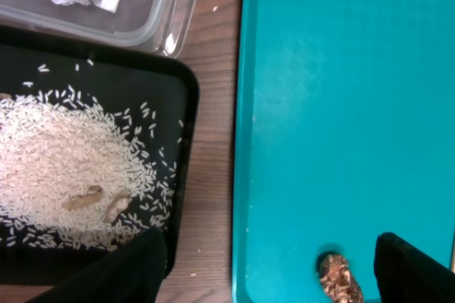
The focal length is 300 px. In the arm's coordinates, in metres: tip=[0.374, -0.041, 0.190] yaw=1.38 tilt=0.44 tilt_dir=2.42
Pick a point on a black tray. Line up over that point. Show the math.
Black tray: pixel (130, 78)
Going straight down, the gripper lands at: (222, 156)
Error right in the image ~ -0.080 m
Error up in the image ~ 0.070 m
Image right, in the arm's axes = (cos(yaw), sin(yaw)) = (cos(1.38), sin(1.38)) = (0.190, 0.982)
Image up, in the arm's axes = (-sin(yaw), cos(yaw)) = (-0.982, 0.190)
Move = error right * image right + error up * image up = -0.080 * (0.190, 0.982) + 0.070 * (-0.982, 0.190) = (-0.084, -0.065) m
Target = tip + move = (0.374, -0.041) + (-0.084, -0.065) = (0.290, -0.106) m
Distance to move = sqrt((-0.084)**2 + (-0.065)**2) = 0.106 m
Lined up before the move (within 0.02 m)? 0.106 >= 0.02, so no
